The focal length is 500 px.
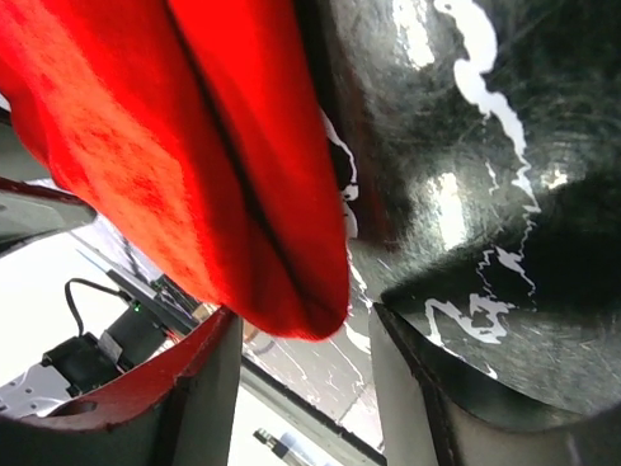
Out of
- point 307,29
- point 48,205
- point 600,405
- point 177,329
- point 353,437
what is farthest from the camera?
point 177,329

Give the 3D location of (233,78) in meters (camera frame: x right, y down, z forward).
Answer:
(-0.014, -0.029, 0.093)

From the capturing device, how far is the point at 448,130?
0.080m

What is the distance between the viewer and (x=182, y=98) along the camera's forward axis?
10.4cm

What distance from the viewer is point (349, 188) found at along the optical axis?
0.369 feet

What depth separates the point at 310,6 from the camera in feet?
0.264

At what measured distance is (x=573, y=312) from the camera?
0.299 ft

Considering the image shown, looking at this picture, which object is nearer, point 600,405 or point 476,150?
point 476,150

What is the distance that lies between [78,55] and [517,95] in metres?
0.088

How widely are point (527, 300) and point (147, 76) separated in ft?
0.289

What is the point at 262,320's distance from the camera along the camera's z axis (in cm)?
13.9

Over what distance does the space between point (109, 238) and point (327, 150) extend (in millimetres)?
464

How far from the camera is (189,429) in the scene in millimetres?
83

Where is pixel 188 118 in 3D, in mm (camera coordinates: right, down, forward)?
(-26, -24, 106)

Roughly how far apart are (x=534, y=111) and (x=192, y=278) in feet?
0.347

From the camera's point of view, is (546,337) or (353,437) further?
(353,437)

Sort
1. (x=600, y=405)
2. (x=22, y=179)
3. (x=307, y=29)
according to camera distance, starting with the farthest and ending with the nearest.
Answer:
(x=22, y=179) → (x=600, y=405) → (x=307, y=29)

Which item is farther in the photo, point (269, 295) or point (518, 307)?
point (269, 295)

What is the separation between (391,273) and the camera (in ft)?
0.422

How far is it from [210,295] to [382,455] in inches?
10.28

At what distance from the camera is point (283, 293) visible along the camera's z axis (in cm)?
13.6

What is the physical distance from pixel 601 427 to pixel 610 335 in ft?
0.198

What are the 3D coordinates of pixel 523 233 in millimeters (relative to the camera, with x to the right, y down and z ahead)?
(37, 0, 85)
